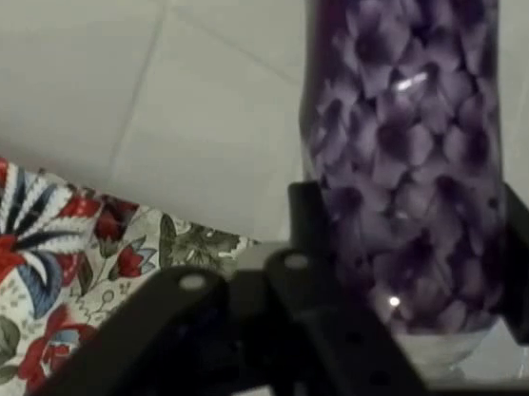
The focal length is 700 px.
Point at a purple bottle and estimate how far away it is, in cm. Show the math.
Location: (398, 114)
Endpoints: (307, 69), (496, 65)
Apparent span = √((496 − 307)² + (69 − 65)²) = 189 px
Physical span ≈ 3.9 cm
Depth = focal length × physical span ÷ apparent span = 700 × 3.9 ÷ 189 = 14.4 cm
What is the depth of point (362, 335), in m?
0.10
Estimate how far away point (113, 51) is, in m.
0.31
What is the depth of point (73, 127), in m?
0.30
